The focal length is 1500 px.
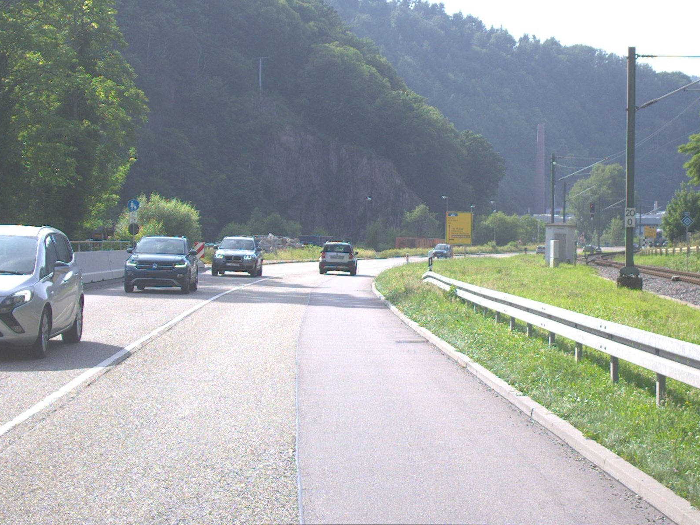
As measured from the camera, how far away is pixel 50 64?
61140mm

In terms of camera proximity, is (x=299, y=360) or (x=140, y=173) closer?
(x=299, y=360)

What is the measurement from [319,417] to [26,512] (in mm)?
4727

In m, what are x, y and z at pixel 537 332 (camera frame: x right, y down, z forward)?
(2.76, 1.03, 22.00)

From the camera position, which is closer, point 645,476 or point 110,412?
point 645,476

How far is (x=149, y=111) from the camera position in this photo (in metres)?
68.2

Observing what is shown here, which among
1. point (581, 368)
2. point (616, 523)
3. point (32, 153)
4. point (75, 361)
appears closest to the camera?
point (616, 523)

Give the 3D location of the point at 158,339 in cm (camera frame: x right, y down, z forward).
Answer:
(-284, 114, 2225)

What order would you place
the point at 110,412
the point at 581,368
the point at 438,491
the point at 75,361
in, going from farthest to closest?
the point at 75,361 → the point at 581,368 → the point at 110,412 → the point at 438,491

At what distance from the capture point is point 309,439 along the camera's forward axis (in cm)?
1168

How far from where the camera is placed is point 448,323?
81.6ft

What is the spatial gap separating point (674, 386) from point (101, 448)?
4679mm

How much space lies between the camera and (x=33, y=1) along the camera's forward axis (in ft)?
190

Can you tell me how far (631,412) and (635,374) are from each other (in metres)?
2.89

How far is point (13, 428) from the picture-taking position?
39.6 ft

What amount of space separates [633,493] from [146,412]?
5.50m

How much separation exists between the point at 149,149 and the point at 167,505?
63970 mm

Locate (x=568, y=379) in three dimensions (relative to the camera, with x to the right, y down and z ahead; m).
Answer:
(2.12, 1.13, 14.57)

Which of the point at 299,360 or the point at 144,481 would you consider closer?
the point at 144,481

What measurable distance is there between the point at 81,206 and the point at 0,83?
862 cm

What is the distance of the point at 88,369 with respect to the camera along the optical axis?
56.1ft

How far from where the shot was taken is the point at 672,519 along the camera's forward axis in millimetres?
8262

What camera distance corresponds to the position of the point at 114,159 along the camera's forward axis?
68.9 metres
